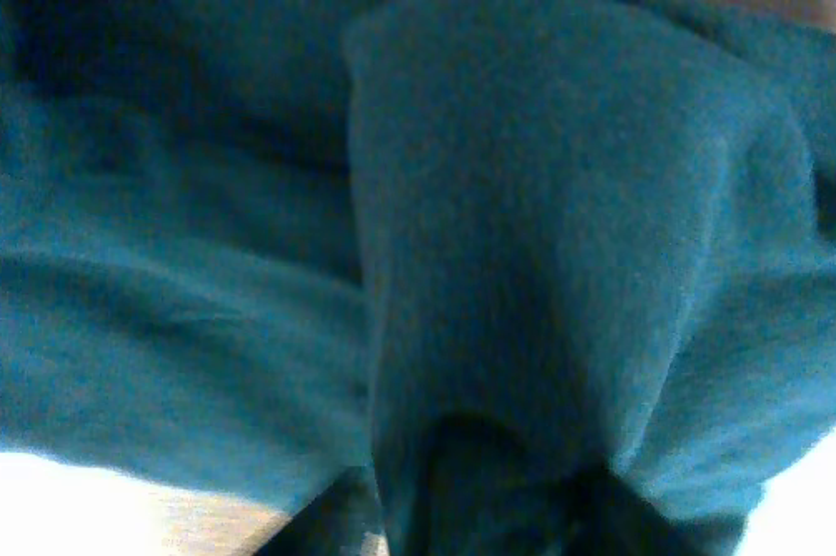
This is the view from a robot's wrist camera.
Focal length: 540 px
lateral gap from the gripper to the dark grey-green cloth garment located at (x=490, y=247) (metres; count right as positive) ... 0.003
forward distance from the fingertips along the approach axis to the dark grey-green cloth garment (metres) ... 0.030
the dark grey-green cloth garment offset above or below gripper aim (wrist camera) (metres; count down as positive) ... -0.036
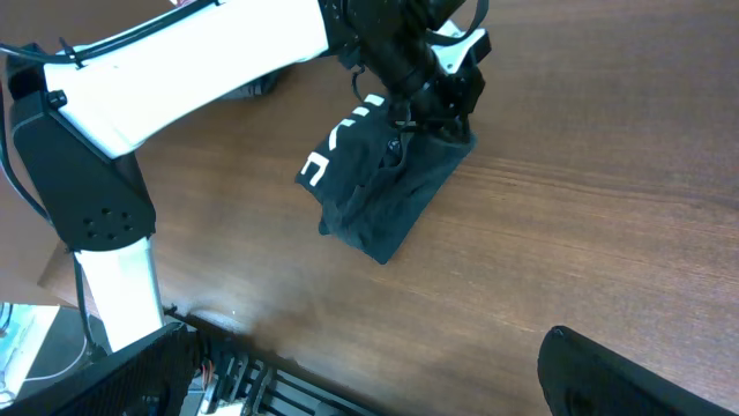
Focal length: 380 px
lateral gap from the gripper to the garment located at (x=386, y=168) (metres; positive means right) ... 0.024
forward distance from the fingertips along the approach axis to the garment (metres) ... 0.414
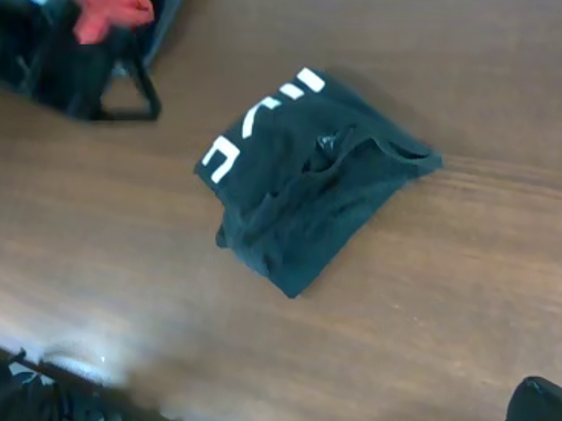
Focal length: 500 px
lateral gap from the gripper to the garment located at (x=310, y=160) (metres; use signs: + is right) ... 0.031
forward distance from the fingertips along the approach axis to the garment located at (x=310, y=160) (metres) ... 0.427
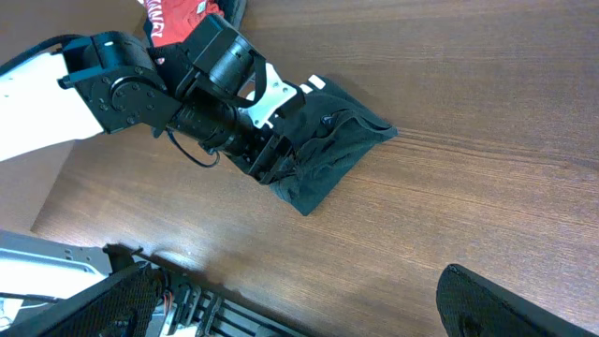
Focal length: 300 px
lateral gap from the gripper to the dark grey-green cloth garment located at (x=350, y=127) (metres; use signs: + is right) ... 0.086
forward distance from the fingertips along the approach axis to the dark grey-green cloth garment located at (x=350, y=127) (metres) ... 0.413
